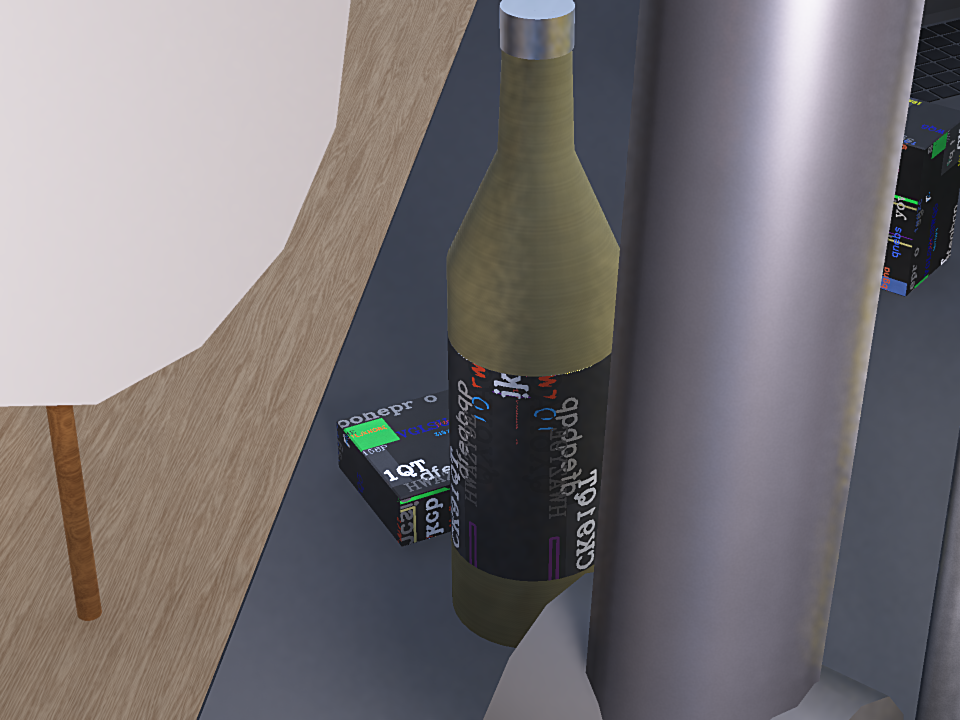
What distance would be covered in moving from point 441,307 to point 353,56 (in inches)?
97.74

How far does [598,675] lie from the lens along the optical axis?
24.12 inches

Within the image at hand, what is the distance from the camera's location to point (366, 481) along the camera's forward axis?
38.44 inches

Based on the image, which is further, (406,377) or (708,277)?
(406,377)

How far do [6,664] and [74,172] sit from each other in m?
1.94

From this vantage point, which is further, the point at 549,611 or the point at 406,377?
the point at 406,377

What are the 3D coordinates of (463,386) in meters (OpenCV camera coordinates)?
(-0.007, 0.012, 0.829)

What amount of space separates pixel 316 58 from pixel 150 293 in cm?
4.7

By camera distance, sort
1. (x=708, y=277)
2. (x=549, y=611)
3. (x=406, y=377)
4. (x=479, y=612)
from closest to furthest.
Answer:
(x=708, y=277) → (x=549, y=611) → (x=479, y=612) → (x=406, y=377)

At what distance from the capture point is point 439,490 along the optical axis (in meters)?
0.95

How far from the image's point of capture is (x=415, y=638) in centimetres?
89.4

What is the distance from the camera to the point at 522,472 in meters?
0.83

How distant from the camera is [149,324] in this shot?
11.77 inches

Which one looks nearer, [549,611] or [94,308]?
[94,308]

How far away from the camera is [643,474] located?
562 millimetres

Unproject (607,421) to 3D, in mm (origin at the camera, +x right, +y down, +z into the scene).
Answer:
(39, 19, 577)

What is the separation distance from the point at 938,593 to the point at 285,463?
179.9cm

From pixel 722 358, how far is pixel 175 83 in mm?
273

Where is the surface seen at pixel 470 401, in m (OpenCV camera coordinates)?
(-0.004, 0.018, 0.829)

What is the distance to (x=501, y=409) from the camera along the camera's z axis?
2.690ft

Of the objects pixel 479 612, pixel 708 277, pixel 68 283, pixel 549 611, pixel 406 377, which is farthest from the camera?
pixel 406 377

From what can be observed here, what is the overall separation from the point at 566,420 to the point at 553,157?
0.384 feet

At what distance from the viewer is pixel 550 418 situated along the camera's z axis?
2.689ft
